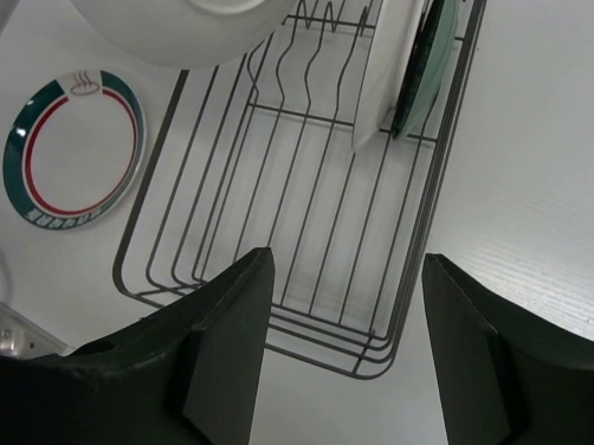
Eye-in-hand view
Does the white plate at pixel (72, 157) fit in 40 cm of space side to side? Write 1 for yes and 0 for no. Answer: 1
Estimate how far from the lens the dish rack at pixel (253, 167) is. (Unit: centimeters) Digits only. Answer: 50.1
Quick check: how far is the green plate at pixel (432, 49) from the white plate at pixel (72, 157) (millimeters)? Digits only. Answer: 456
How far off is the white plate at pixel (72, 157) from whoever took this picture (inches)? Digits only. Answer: 22.0
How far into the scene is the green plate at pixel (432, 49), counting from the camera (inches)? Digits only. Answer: 13.5
